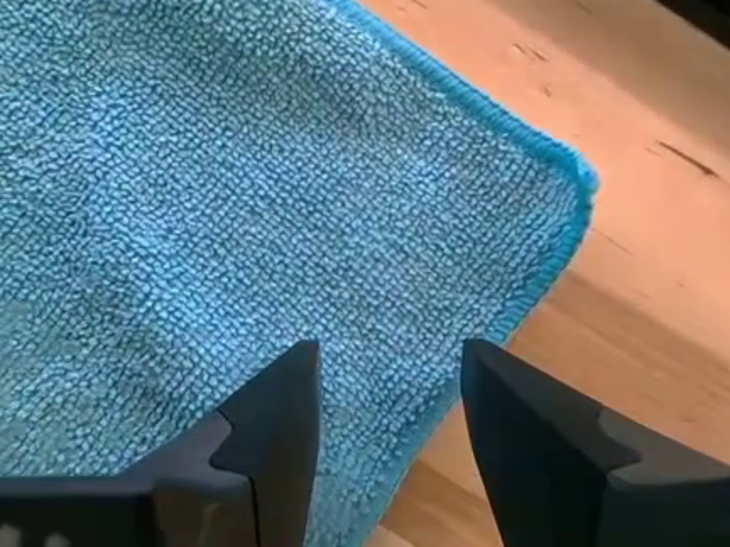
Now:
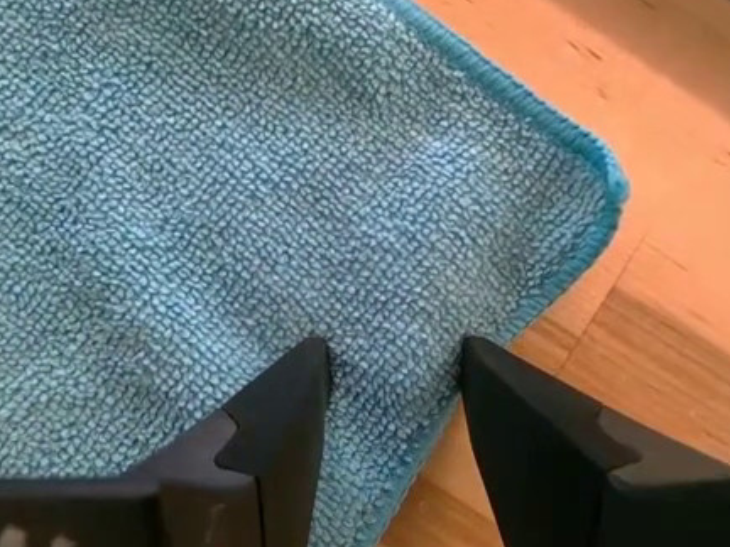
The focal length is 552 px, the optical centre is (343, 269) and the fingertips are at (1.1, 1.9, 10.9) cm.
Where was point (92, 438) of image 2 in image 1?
[104, 435]
